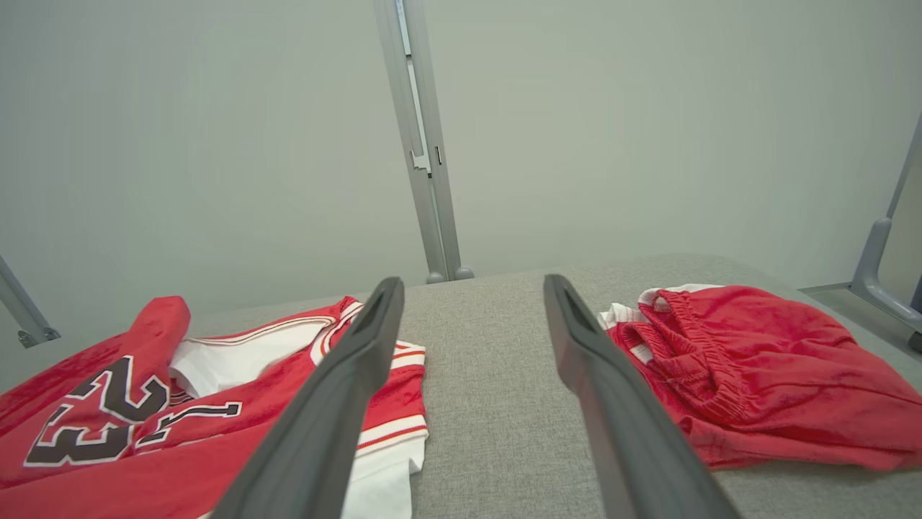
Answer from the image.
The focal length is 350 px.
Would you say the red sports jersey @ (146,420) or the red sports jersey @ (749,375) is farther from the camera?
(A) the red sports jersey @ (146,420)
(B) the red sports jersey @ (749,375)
A

